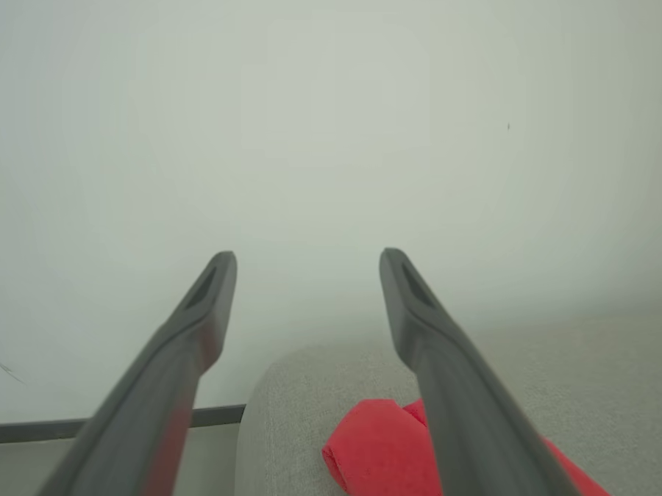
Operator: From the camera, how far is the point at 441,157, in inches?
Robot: Roughly 24.0 inches.
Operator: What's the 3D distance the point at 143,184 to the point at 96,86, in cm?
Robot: The distance is about 13.8 centimeters.
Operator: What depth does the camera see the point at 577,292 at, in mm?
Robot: Estimated at 780 millimeters.
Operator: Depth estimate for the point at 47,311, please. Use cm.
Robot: Roughly 56.0 centimeters from the viewpoint.
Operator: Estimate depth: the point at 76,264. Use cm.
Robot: The camera is 54.6 centimeters from the point at 76,264.
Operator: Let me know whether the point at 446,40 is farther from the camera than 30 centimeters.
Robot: Yep.
